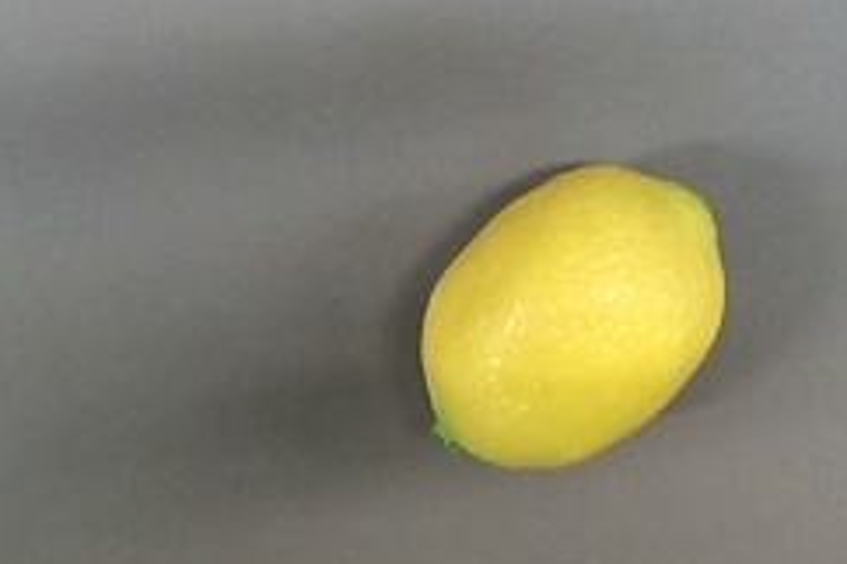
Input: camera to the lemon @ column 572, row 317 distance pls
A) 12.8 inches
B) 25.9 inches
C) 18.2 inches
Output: A
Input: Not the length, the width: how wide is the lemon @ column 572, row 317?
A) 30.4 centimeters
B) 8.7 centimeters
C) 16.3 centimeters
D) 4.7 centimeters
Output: B
